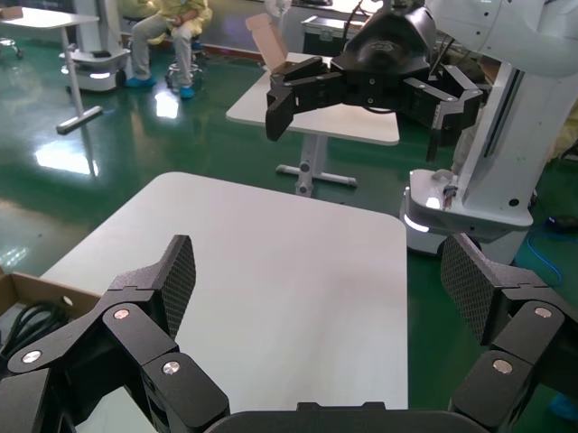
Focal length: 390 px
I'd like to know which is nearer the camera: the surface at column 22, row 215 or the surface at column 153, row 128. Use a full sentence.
Comparing the surface at column 22, row 215 with the surface at column 153, row 128, the nearer to the camera is the surface at column 22, row 215.

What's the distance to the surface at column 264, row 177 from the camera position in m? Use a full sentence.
The picture puts the surface at column 264, row 177 at a depth of 2.55 m.

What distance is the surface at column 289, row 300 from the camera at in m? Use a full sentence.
The surface at column 289, row 300 appears at a camera distance of 0.66 m.

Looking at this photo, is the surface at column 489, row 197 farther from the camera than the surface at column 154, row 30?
no

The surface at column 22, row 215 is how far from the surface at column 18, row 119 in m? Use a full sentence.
The Euclidean distance from the surface at column 18, row 119 to the surface at column 22, row 215 measures 1.47 m.

